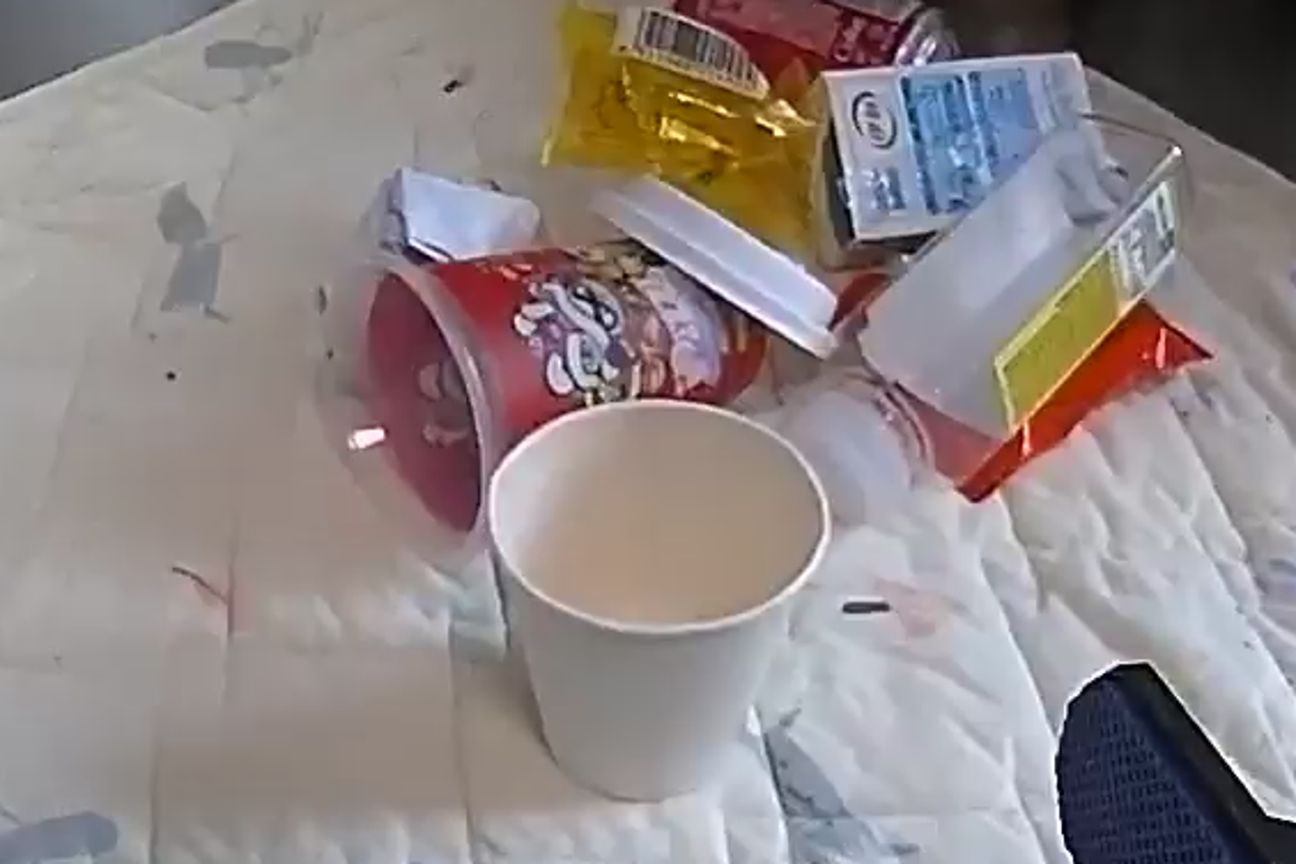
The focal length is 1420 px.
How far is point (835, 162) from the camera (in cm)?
48.7
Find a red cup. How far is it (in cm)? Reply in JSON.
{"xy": [481, 355], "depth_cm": 36.5}
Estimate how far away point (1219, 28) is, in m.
0.68
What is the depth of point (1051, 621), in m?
0.37
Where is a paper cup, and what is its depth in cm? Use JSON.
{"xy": [660, 541], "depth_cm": 33.2}
